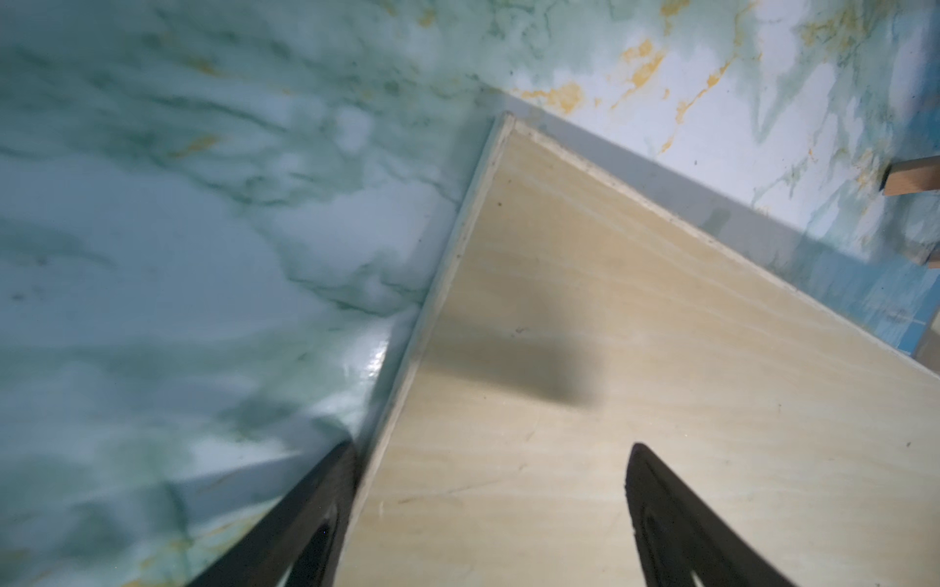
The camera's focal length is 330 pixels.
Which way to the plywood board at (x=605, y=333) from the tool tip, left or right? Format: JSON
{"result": "right"}

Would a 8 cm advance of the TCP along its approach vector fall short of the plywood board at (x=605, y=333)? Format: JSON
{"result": false}

